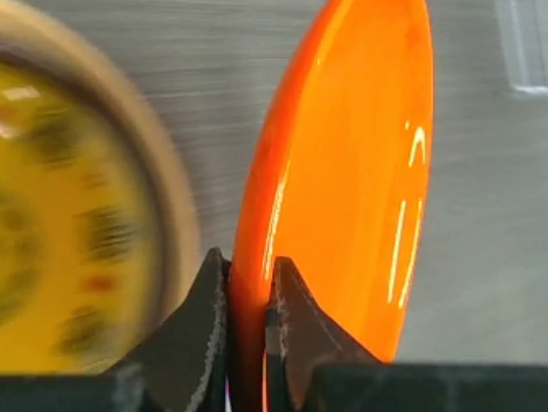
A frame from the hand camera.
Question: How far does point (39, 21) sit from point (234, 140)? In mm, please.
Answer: 108

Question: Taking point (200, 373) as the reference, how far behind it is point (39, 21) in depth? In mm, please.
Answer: 149

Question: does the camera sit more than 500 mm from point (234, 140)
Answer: No.

